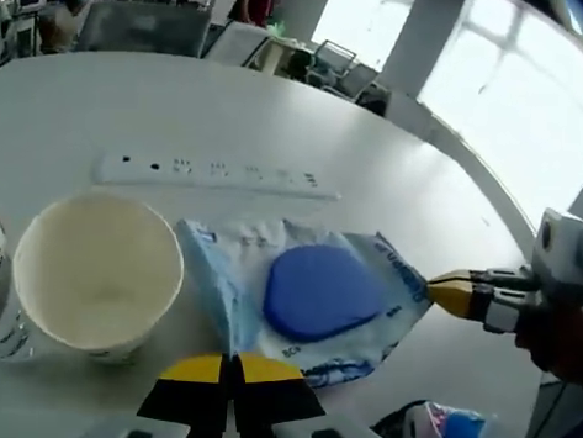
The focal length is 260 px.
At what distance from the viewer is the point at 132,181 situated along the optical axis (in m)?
0.21

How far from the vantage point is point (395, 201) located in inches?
14.53

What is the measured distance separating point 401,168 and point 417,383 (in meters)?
0.39

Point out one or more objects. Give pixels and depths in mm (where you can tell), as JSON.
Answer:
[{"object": "flat blue-and-white wipes pack", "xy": [354, 278], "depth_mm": 191}, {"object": "paper cup", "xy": [97, 275]}, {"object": "white table", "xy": [231, 115], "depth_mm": 361}, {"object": "white power strip", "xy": [218, 173], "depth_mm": 263}]

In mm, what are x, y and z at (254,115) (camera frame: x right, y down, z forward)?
(-53, -163, 387)

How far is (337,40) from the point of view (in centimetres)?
287.1

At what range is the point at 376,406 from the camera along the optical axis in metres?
0.16

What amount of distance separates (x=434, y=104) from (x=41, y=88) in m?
2.71

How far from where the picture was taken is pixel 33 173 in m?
0.17

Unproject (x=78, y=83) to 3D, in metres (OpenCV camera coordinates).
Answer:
(-0.365, -0.256, 0.305)

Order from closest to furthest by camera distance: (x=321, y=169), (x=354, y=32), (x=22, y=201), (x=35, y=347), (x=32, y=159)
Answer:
(x=35, y=347)
(x=22, y=201)
(x=32, y=159)
(x=321, y=169)
(x=354, y=32)

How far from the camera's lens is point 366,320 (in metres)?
0.17

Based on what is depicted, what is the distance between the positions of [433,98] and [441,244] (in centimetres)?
238.2

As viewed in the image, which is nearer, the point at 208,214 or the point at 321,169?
the point at 208,214

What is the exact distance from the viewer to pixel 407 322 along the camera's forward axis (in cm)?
17.9

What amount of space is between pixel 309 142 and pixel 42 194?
1.164ft

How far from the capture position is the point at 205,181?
24.6 centimetres

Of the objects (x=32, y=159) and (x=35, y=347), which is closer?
(x=35, y=347)
